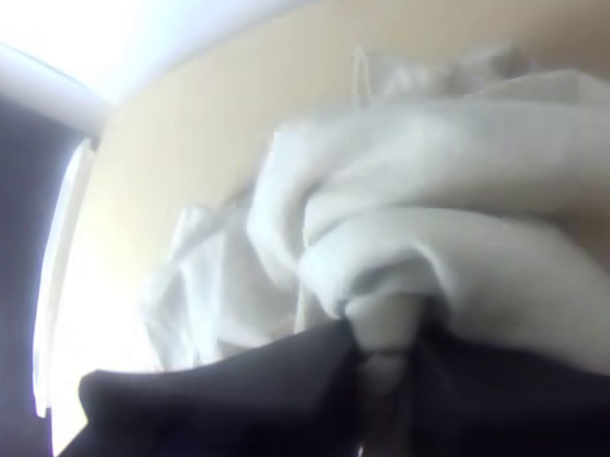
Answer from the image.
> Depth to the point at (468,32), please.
Approximately 201 millimetres.
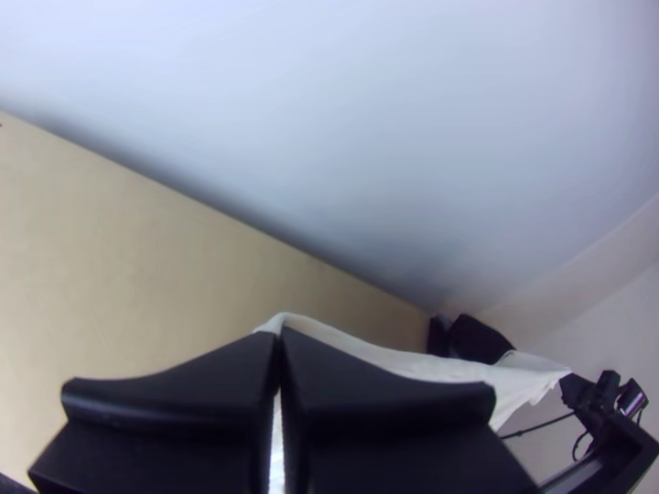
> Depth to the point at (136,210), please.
Approximately 356 millimetres.
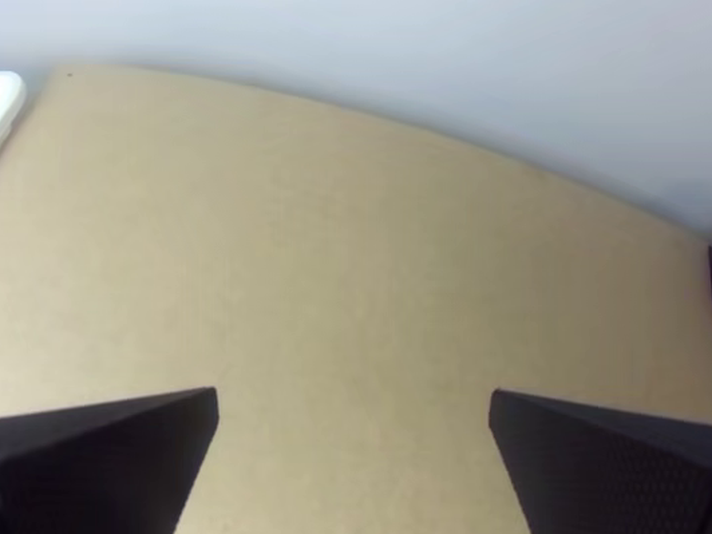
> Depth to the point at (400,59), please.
Approximately 577 millimetres.
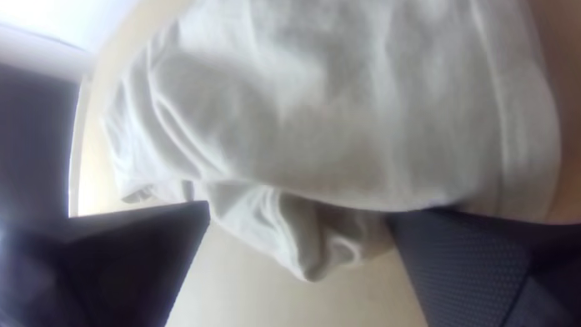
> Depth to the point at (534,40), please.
Approximately 80 millimetres.
